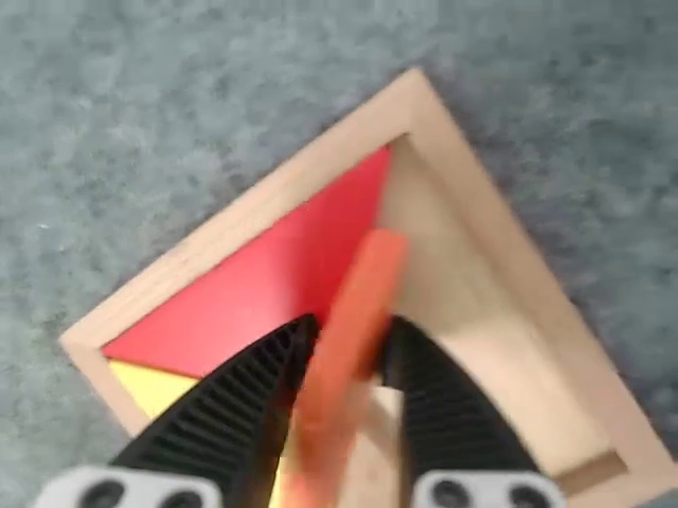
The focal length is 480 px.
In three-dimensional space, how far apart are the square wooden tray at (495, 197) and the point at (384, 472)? 8.6 centimeters
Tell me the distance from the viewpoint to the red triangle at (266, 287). 13.1 centimeters
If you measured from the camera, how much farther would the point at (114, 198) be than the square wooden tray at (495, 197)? 2.4 centimeters
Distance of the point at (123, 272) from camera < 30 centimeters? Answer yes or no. yes
